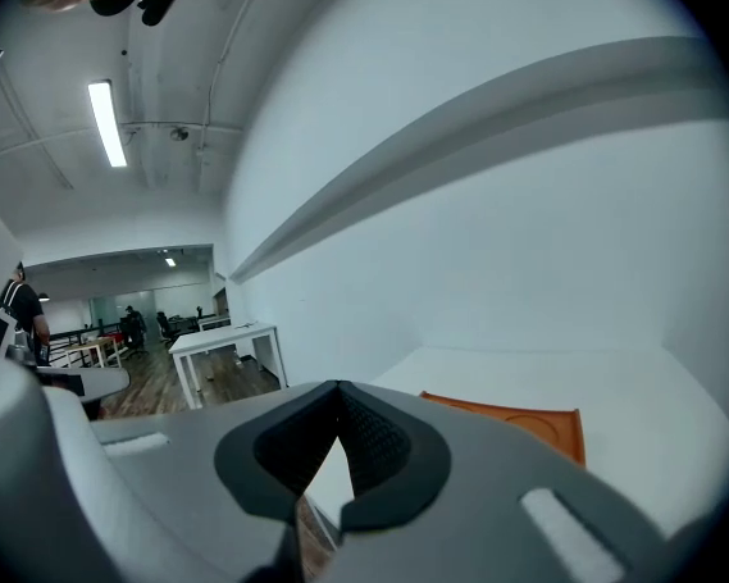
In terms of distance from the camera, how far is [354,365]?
109.3 cm

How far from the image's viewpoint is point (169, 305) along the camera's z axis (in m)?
3.63

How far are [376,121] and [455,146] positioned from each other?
0.967 ft

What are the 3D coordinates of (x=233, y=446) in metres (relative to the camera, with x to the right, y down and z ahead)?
(-0.041, 0.052, 0.045)

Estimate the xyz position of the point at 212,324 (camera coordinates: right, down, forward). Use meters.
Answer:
(-3.823, 0.878, 3.992)

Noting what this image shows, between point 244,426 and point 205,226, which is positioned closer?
point 244,426

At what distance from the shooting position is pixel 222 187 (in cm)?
270.1

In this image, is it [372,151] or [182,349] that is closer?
[372,151]

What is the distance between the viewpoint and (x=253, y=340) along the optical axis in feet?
8.38

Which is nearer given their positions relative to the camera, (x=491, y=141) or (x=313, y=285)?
(x=491, y=141)

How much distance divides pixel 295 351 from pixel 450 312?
1421 mm

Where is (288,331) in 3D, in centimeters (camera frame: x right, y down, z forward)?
(-69.1, 37.1, 167.6)

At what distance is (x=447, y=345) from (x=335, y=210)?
0.87 metres

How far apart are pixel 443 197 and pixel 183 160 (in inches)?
139.56

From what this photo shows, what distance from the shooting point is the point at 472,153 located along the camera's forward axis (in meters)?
0.52

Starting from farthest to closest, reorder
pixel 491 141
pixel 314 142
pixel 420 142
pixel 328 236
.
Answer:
pixel 328 236 > pixel 314 142 > pixel 420 142 > pixel 491 141

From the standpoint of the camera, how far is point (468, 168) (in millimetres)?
545

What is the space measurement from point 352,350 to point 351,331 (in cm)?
11.6

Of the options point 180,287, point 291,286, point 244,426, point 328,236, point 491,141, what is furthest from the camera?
point 180,287

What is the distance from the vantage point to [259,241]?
1.47 meters

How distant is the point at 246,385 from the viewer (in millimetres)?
2112

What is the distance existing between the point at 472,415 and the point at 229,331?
2401 mm

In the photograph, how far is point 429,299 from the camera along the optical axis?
726mm
